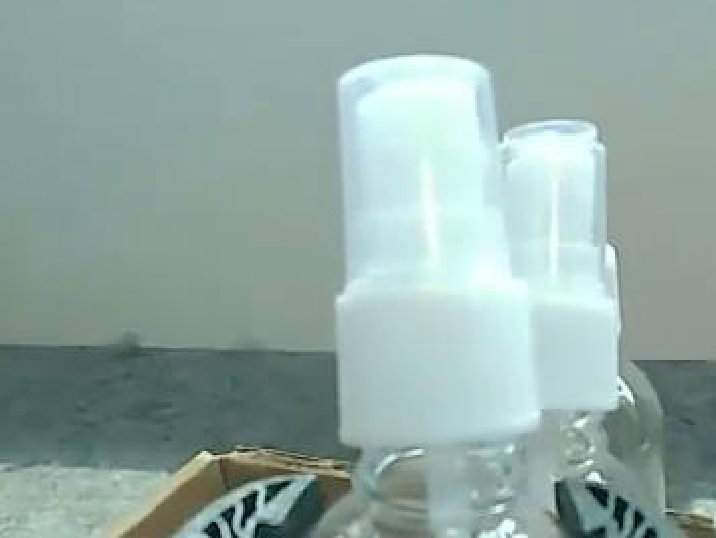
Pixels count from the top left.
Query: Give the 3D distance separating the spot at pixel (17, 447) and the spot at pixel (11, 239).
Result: 5.0 inches
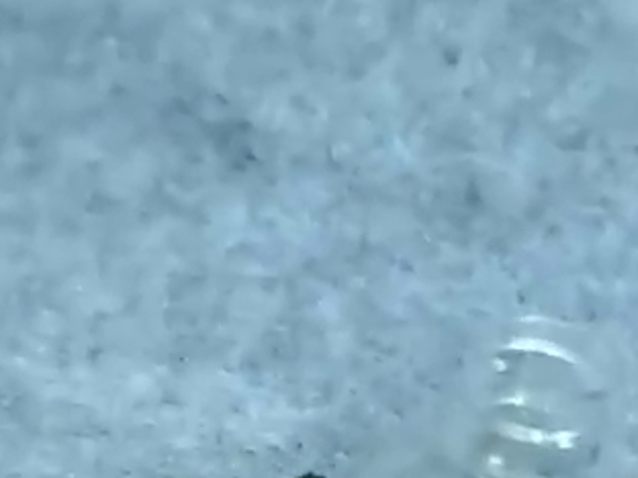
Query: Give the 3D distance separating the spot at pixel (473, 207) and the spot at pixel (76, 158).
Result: 2.0 inches
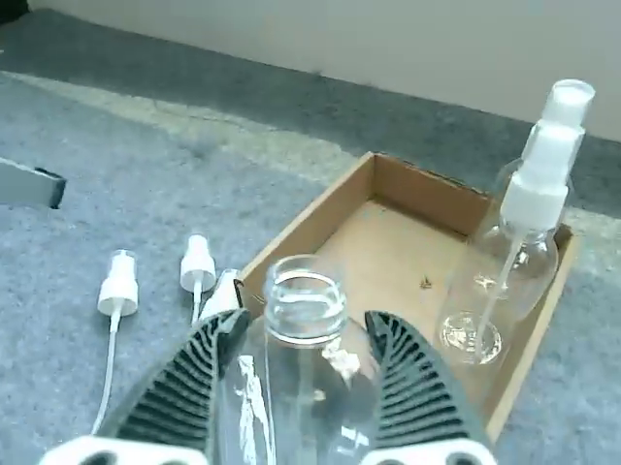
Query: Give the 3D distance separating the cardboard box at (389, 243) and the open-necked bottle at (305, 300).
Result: 8.7 inches
